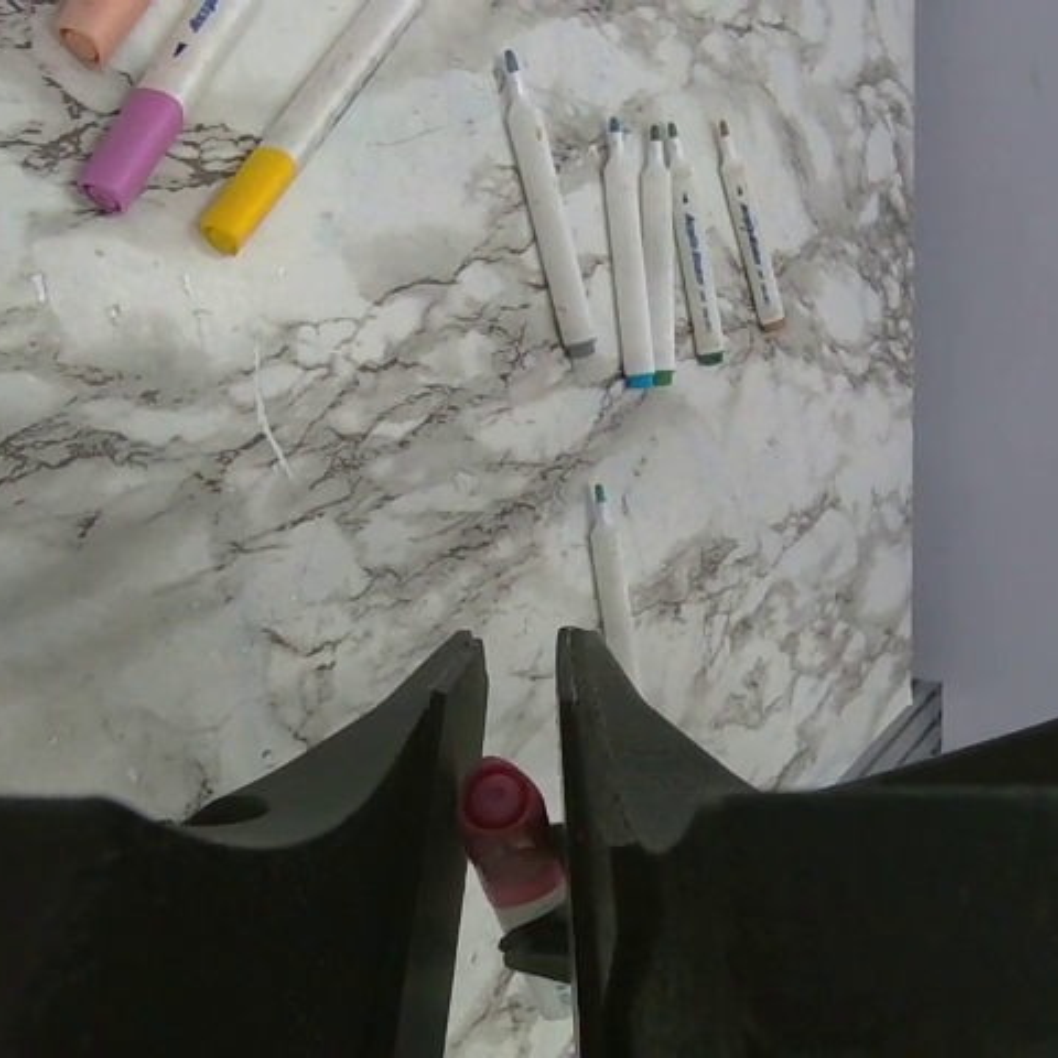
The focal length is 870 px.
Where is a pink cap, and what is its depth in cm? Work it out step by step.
Pixel: (148, 122)
Edges: (97, 203), (167, 94)
Size in the image = sqrt((167 - 97)^2 + (203 - 94)^2) = 130 px
Actual size: about 3.2 cm
Distance from the camera = focal length * actual size / size in the image = 870 * 3.2 / 130 = 21.4 cm
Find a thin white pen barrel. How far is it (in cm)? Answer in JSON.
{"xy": [364, 42], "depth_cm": 25.2}
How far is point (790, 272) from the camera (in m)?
0.50
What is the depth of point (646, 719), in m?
0.10
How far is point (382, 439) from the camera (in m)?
0.28
